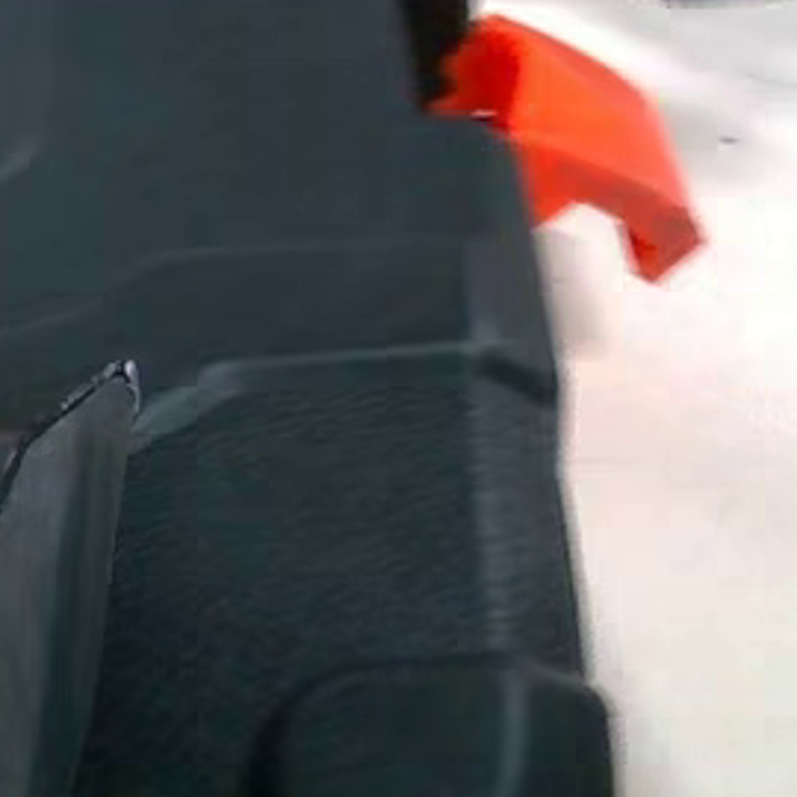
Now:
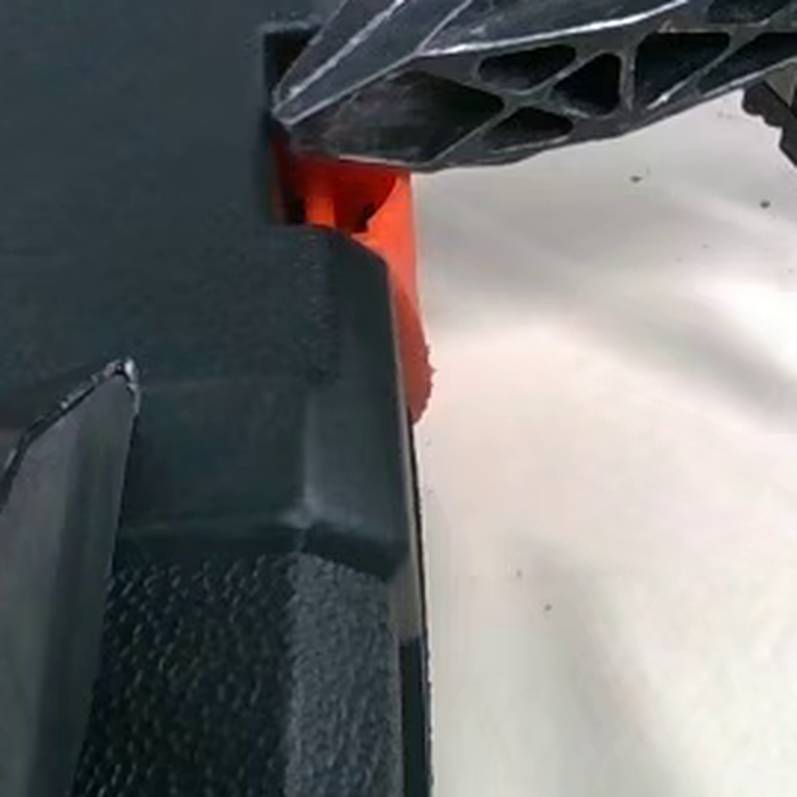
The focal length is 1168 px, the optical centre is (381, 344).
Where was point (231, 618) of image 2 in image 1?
[418, 424]
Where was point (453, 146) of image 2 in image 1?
moved
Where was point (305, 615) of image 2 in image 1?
[481, 423]
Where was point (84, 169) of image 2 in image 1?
[241, 72]
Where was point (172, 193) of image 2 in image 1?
[323, 90]
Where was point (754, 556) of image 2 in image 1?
out of view
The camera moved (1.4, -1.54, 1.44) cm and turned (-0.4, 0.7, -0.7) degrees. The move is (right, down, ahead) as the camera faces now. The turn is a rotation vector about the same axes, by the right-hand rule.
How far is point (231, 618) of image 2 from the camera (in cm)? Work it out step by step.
Same point in image 1: (418, 424)
Lens distortion: small
Corrected for the turn = (418, 424) rotated by (0.4, -0.7, 0.7) degrees = (403, 416)
Shift in y = 416 - 618 = -202 px
Pixels from centre = 416 - 344 = 72 px
Depth = (focal length · move down - pixels from centre · move ahead) / shift = (1168 · (-1.54) - 72 · 1.44) / (-202) = (-1798.72 - 103.68) / (-202) = -1902.4 / (-202) = 9.4 cm
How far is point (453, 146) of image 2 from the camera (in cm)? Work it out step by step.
Same point in image 1: it moved, so can't triangulate
Estimated depth ≈ 13.5 cm
